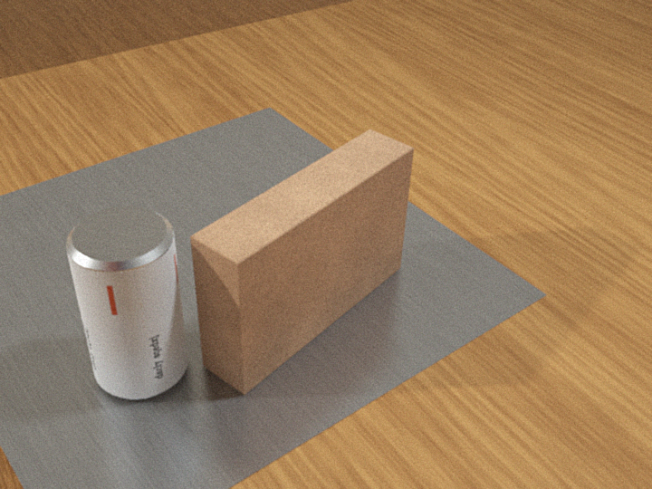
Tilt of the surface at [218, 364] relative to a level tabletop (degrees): 90 degrees
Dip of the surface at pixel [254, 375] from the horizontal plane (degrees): 90 degrees
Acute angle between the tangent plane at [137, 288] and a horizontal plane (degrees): 90 degrees
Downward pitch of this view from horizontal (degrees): 38 degrees
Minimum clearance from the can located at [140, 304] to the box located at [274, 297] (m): 0.010 meters
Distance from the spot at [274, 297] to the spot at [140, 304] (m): 0.089 meters
